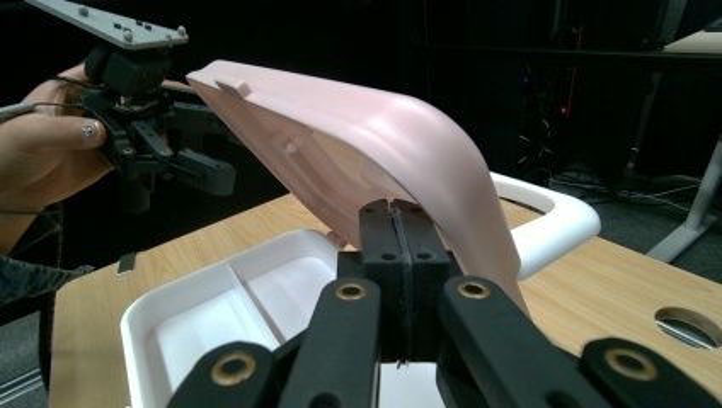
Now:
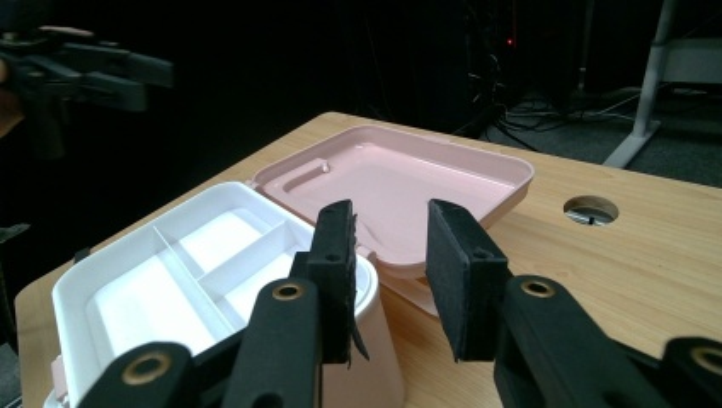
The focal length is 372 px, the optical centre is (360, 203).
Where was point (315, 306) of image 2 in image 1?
on the gripper
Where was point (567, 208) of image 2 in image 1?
[658, 317]
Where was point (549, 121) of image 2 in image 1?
[594, 195]
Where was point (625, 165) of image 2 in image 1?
[675, 257]
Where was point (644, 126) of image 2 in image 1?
[699, 220]
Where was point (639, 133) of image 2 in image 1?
[692, 226]
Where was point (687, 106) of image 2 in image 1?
out of view
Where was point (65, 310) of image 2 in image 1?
[131, 347]
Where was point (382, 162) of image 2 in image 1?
hidden
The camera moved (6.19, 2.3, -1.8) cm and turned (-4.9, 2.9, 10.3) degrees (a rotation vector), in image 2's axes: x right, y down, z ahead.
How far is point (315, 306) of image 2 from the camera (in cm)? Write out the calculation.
Match in image 1: it moves with the camera, so can't triangulate
Estimated depth ≈ 6.4 cm
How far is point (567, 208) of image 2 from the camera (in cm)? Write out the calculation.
Match in image 1: (658, 317)
Lens distortion: small
Corrected for the turn = (658, 317) rotated by (4.9, -2.9, -10.3) degrees = (636, 230)
Shift in x = 636 − 567 = 69 px
Pixels from centre = 636 − 360 = 276 px
Depth = (focal length × move right − pixels from centre × move ahead) ÷ shift = (372 × 6.19 − 276 × (-1.8)) ÷ 69 = (2302.68 − (-496.8)) ÷ 69 = 2799.48 ÷ 69 = 40.6 cm
